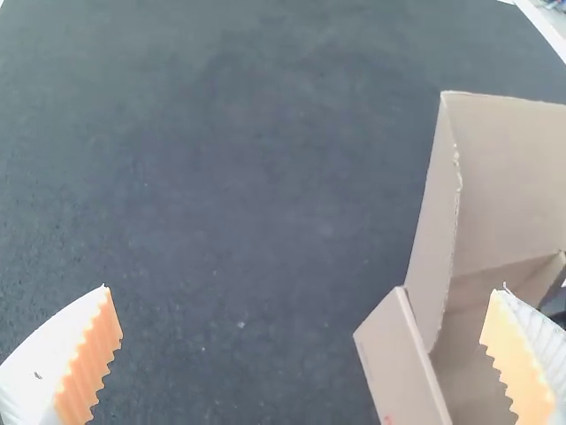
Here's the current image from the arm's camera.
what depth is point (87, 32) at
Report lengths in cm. 50.4 cm.
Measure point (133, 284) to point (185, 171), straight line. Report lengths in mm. That's roughly 120 mm.
